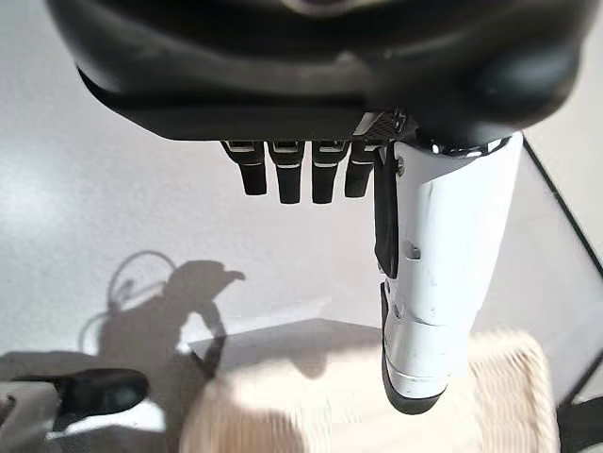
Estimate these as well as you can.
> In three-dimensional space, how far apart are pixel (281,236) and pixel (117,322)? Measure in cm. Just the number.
33.7
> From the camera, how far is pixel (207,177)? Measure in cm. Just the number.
65.7
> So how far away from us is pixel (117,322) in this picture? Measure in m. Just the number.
0.505
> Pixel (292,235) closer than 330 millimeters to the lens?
No.
